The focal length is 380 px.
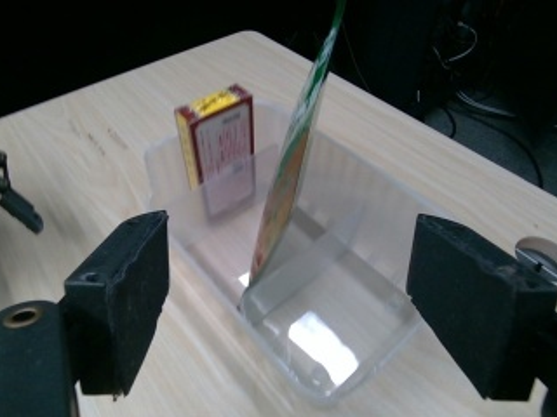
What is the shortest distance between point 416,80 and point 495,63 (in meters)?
0.471

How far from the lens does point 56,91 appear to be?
79.4cm

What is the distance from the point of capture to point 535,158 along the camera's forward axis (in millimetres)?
1465

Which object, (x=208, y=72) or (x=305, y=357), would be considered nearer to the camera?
(x=305, y=357)

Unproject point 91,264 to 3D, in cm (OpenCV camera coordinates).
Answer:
(-3.5, 1.1, 6.9)

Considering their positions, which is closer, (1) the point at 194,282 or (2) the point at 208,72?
(1) the point at 194,282

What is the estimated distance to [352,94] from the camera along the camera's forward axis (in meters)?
0.528

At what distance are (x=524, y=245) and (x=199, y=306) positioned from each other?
31.2 cm

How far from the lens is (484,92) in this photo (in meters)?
1.708

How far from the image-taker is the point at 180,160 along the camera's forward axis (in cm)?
33.2

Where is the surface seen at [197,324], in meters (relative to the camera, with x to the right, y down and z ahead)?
(-0.066, 0.094, 0.304)

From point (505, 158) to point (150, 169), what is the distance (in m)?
1.506

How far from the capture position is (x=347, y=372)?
284 millimetres

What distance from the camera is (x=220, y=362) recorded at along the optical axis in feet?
0.934

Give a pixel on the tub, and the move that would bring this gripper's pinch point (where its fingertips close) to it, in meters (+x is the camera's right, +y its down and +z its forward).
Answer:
(336, 346), offset (0.044, 0.101, 0.184)

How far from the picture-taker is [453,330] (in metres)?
0.084

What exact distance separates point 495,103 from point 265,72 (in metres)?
1.459

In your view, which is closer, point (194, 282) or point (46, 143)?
point (194, 282)
